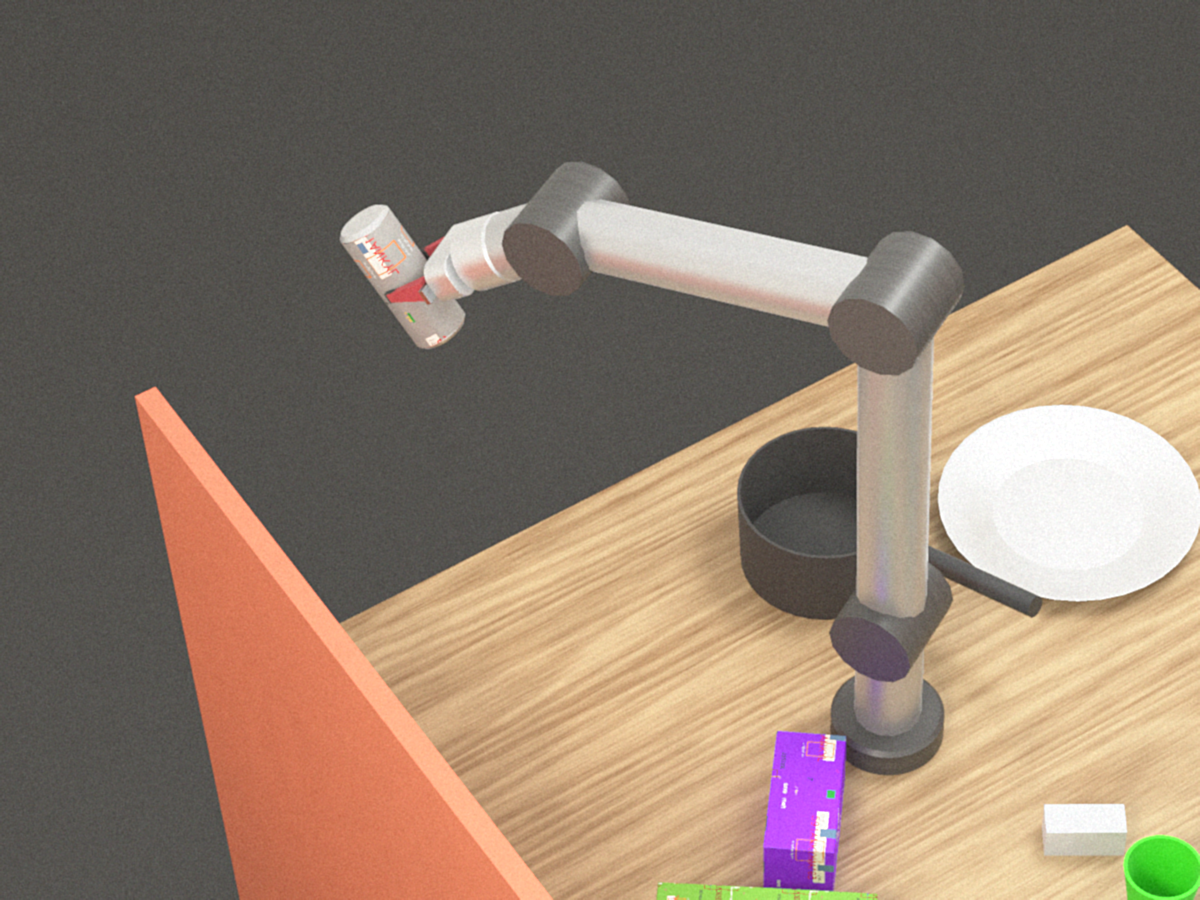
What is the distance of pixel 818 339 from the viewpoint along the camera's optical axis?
4344 millimetres

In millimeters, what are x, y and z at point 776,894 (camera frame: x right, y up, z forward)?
(155, -390, 2906)

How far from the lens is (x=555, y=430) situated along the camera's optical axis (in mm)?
4252

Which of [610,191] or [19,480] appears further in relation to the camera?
[19,480]

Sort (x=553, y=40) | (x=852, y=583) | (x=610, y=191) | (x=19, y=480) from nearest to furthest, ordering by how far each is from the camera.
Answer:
(x=610, y=191) < (x=852, y=583) < (x=19, y=480) < (x=553, y=40)

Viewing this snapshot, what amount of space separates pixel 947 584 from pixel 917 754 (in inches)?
7.04

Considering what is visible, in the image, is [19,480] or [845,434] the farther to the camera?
[19,480]

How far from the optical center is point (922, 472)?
2.811 metres

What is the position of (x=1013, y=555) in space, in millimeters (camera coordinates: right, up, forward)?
(405, -103, 3240)

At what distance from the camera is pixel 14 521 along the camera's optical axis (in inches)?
164.70

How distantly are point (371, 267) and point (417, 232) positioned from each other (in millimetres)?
1532

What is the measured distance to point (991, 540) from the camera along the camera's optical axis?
325.1 centimetres

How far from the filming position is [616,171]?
457.7 cm

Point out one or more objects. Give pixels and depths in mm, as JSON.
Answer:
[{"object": "block", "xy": [1084, 829], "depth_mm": 2980}, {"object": "can", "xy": [397, 270], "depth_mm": 2985}]

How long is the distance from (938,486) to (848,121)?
1.405 meters

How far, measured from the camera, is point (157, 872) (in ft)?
12.498

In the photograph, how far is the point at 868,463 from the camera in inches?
110.32

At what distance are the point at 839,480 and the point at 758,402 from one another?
984 mm
